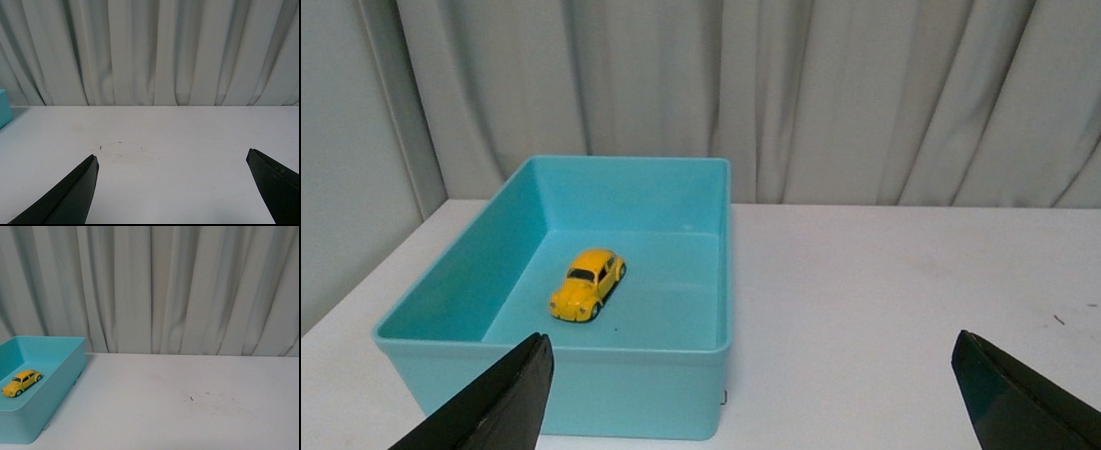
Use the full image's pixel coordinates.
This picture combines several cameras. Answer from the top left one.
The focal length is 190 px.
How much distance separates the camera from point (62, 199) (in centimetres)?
6.8

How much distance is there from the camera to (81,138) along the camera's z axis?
0.54 m

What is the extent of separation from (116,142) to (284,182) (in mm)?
469

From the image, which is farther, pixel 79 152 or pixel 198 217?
pixel 79 152

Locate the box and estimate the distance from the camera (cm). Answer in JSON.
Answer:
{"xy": [4, 109], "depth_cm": 56.5}

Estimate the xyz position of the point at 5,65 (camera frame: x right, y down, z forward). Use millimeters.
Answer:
(-458, -155, 586)

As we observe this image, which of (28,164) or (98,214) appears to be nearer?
(98,214)

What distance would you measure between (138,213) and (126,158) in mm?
144

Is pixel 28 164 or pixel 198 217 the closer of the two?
pixel 198 217

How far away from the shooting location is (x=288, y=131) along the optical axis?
56.4cm

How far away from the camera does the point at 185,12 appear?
0.50 meters

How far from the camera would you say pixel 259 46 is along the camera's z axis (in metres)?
0.53

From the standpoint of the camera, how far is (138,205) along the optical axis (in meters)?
0.35

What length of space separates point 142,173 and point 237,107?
476 mm

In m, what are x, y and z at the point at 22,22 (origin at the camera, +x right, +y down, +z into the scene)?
(-0.357, -0.259, 0.520)

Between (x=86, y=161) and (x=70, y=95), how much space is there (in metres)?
0.60

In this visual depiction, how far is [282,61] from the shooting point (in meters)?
0.56

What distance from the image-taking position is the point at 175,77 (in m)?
0.61
